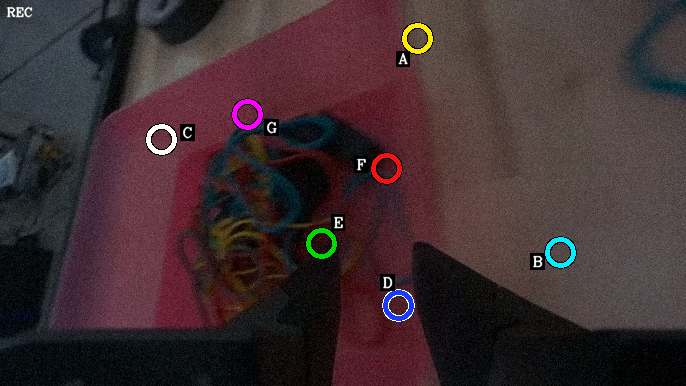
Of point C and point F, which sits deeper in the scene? point C
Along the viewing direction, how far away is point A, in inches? approx. 9.1 in
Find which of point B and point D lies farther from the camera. point D
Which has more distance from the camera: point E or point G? point G
